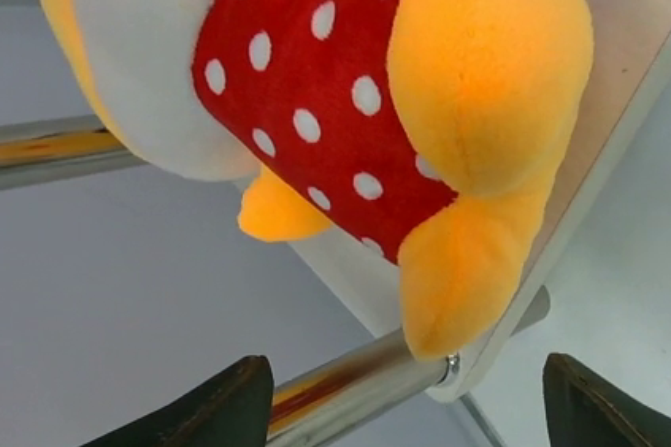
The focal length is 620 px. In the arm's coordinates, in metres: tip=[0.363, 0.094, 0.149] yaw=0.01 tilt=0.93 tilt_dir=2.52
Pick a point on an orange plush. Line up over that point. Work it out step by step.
Orange plush: at (395, 73)
Going straight down, the gripper lands at: (449, 352)
Gap right in the picture: about 0.003 m
Gap up in the picture: about 0.068 m
Picture right, in the arm's axes = (cos(yaw), sin(yaw)) = (cos(0.01), sin(0.01)) = (1.000, 0.010)
Picture up, in the arm's axes = (-sin(yaw), cos(yaw)) = (-0.010, 1.000)
Move = gap right * picture right + gap up * picture up = 0.003 * (1.000, 0.010) + 0.068 * (-0.010, 1.000) = (0.002, 0.068) m
New position = tip + move = (0.363, 0.094) + (0.002, 0.068) = (0.365, 0.162) m
Length of the move = sqrt(0.002^2 + 0.068^2) = 0.068 m
Lined up to begin with (within 0.02 m)? 0.068 >= 0.02, so no
